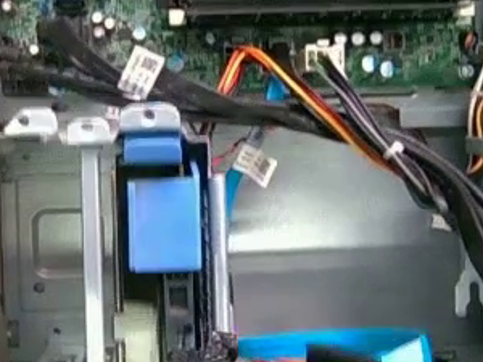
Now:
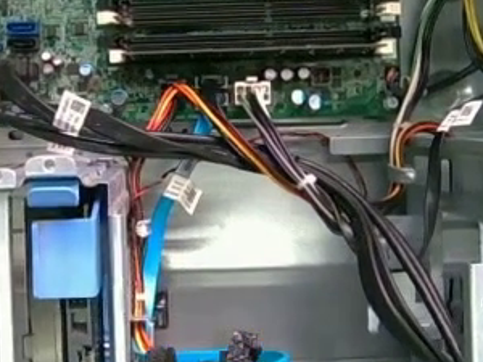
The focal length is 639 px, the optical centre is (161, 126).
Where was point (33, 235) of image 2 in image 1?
[129, 198]
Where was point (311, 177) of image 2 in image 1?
[398, 146]
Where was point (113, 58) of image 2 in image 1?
[173, 20]
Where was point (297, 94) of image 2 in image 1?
[367, 60]
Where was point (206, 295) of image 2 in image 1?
[265, 279]
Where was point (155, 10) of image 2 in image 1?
out of view
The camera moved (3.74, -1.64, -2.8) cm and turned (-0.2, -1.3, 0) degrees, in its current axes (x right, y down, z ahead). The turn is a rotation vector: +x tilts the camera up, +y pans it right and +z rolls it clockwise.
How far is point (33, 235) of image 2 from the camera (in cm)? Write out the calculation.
In image 1: (129, 198)
Lens distortion: small
Corrected for the turn = (129, 198) rotated by (0.2, 1.3, 0) degrees = (144, 196)
Disparity in x = 144 - 33 = 111 px
Pixels from centre = 144 - 161 = -17 px
Depth = (focal length * move right - pixels from centre * move ahead) / disparity = (639 * 3.74 - (-17) * (-2.8)) / 111 = (2389.86 - 47.6) / 111 = 2342.26 / 111 = 21.1 cm
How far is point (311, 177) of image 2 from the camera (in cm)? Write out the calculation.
In image 1: (398, 146)
Lens distortion: small
Corrected for the turn = (398, 146) rotated by (0.2, 1.3, 0) degrees = (415, 144)
Disparity in x = 415 - 311 = 104 px
Pixels from centre = 415 - 161 = 254 px
Depth = (focal length * move right - pixels from centre * move ahead) / disparity = (639 * 3.74 - 254 * (-2.8)) / 104 = (2389.86 - (-711.2)) / 104 = 3101.06 / 104 = 29.8 cm
